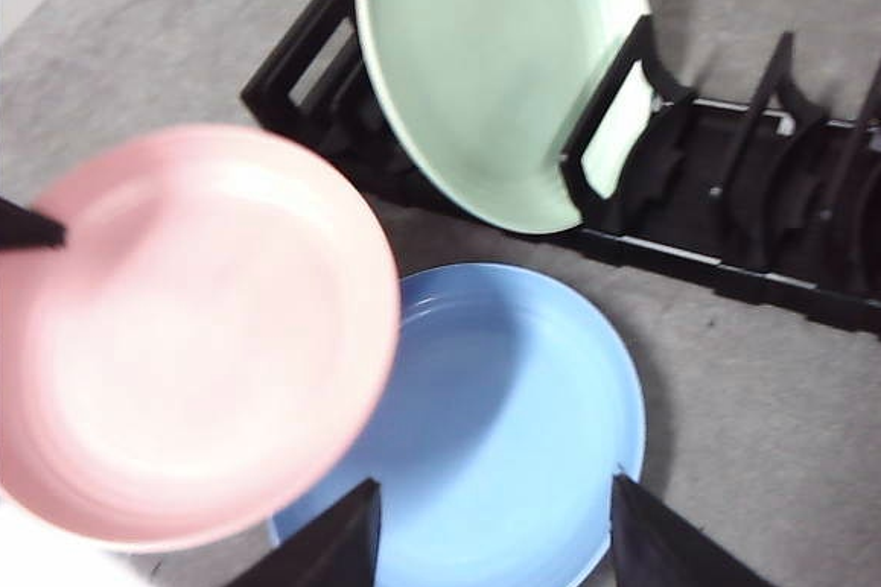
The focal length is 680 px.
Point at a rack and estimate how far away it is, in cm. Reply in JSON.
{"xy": [784, 231], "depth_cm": 35.5}
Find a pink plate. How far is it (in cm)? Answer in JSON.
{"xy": [190, 329], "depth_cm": 32.2}
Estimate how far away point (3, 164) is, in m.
0.611
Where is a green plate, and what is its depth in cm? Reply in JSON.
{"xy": [489, 88], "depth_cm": 36.7}
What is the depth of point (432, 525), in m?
0.345
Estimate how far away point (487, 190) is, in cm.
35.5
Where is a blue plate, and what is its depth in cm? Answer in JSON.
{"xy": [495, 443], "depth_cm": 35.6}
